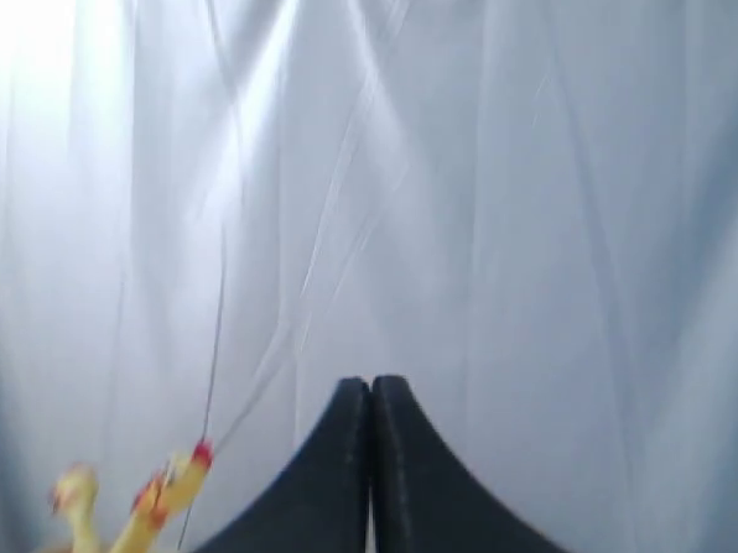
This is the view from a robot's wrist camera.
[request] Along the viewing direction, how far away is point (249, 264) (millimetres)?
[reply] Its depth is about 930 millimetres.
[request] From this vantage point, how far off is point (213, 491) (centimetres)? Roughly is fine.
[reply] It's about 93 centimetres away.
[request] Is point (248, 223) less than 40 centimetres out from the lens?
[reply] no
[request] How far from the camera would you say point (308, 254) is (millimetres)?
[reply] Approximately 907 millimetres.
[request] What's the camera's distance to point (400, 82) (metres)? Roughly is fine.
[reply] The depth is 0.87 metres.
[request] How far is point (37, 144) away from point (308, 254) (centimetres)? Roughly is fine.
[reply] I get 52 centimetres.
